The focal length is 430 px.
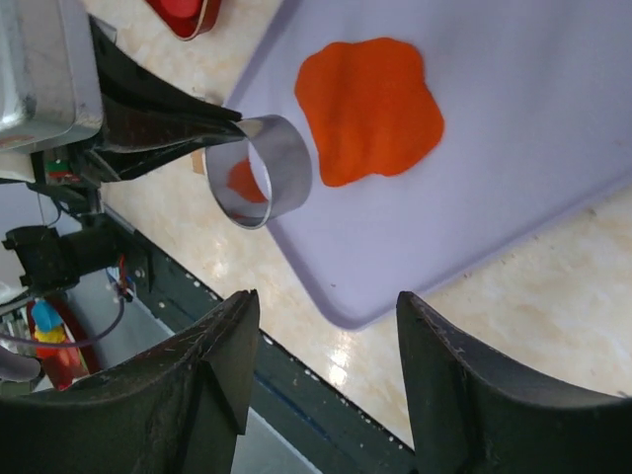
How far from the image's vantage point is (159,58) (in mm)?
436

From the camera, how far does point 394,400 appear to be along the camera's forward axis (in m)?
0.357

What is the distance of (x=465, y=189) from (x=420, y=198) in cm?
3.2

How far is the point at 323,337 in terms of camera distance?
0.395 meters

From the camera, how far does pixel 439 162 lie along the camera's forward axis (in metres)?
0.262

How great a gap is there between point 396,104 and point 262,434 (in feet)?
1.392

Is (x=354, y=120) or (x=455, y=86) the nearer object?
(x=455, y=86)

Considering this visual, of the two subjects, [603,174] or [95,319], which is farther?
[95,319]

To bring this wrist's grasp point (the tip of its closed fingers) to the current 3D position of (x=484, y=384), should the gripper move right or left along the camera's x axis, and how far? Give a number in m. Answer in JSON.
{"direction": "right", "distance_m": 0.024}

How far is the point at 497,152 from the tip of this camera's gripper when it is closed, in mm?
149

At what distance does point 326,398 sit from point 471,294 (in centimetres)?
20.6

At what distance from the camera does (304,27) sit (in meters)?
0.301

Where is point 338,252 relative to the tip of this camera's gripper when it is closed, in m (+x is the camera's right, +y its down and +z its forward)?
(0.015, -0.009, 0.197)

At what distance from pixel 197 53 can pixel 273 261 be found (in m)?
0.202

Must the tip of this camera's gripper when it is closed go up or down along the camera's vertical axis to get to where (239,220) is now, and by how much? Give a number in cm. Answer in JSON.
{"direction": "up", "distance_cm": 3.2}

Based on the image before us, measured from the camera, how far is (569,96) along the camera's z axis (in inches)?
8.07

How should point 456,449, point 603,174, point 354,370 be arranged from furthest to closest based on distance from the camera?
point 354,370
point 603,174
point 456,449

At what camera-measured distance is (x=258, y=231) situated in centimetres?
41.2

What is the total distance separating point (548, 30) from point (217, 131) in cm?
18.0

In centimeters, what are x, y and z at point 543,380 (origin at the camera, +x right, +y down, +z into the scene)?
(4.1, 2.6, 7.5)

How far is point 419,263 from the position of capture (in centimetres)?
29.5

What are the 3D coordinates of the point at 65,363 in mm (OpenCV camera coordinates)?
(-527, 268, 918)

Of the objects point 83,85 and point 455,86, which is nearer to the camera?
point 83,85

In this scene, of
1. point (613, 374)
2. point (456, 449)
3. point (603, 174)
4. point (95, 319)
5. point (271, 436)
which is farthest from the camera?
point (95, 319)

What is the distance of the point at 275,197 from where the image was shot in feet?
0.822

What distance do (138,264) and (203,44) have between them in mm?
334

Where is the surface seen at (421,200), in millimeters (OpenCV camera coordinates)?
(70, -24, 279)
